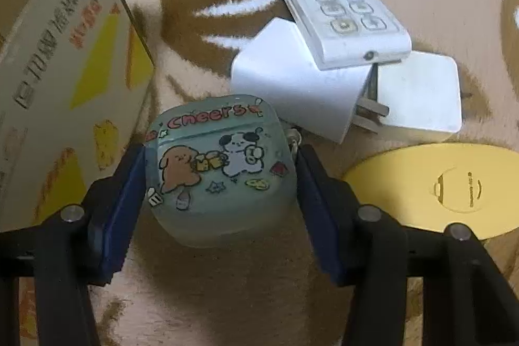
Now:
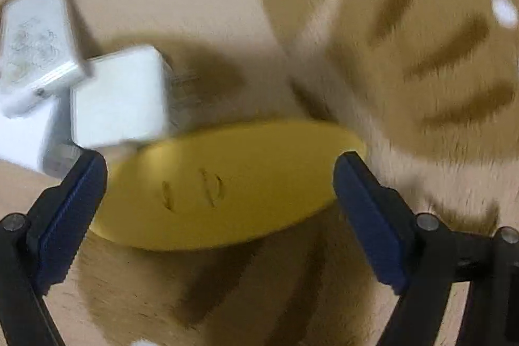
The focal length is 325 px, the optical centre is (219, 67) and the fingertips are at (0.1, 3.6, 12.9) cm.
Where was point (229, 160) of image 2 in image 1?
[489, 171]
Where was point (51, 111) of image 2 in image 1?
[366, 78]
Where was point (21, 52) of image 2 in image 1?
[331, 8]
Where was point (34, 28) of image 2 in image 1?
out of view
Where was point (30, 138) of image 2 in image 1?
[334, 95]
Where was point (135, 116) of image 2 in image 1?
[440, 111]
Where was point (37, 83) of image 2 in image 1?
[372, 45]
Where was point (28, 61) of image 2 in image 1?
[352, 20]
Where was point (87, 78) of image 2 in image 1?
[398, 61]
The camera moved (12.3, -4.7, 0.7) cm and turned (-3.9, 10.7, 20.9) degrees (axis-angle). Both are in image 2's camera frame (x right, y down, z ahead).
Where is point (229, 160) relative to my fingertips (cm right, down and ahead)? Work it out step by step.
In image 1: (489, 171)
Lens distortion: too large to triangulate
Estimated depth: about 14.5 cm
Right of the camera: about 0.4 cm
Down from the camera: about 4.3 cm
Offset = (right, down, depth) - fingertips = (0.4, 4.3, 14.5) - (0.1, 3.6, 12.9) = (0.3, 0.7, 1.6) cm
Would the fingertips close on that exact spot? maybe
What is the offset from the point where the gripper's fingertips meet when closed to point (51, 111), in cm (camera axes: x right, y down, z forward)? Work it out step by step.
In image 1: (366, 78)
Lens distortion: too large to triangulate
Estimated depth: about 14.6 cm
Right of the camera: about -8.4 cm
Down from the camera: about 2.2 cm
Offset = (right, down, depth) - fingertips = (-8.4, 2.2, 14.6) - (0.1, 3.6, 12.9) = (-8.5, -1.4, 1.7) cm
Would the fingertips close on that exact spot? no
